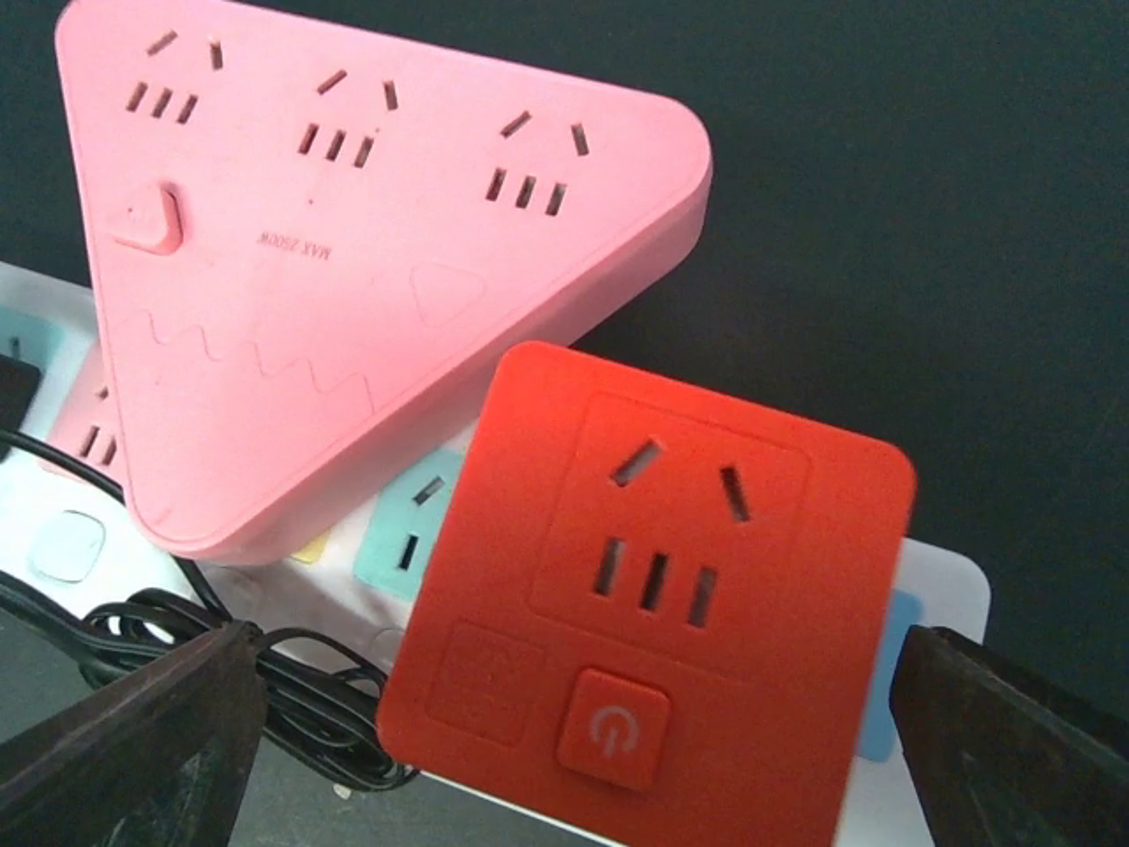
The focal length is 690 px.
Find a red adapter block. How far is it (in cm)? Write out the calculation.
Pixel: (637, 660)
Endpoints: (436, 548), (868, 676)
Size in the image = sqrt((868 - 436)**2 + (676 - 548)**2) = 451 px
Actual size ~ 5.5 cm
Distance = focal length * actual size / size in the image = 690 * 5.5 / 451 = 8.4 cm
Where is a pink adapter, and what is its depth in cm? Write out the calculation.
Pixel: (336, 216)
Endpoints: (94, 281), (653, 281)
Size in the image = 653 - 94 = 559 px
Actual size ~ 11.0 cm
Distance = focal length * actual size / size in the image = 690 * 11.0 / 559 = 13.6 cm
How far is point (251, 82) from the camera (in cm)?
14.0
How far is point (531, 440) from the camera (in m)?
0.091
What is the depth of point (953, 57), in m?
0.199
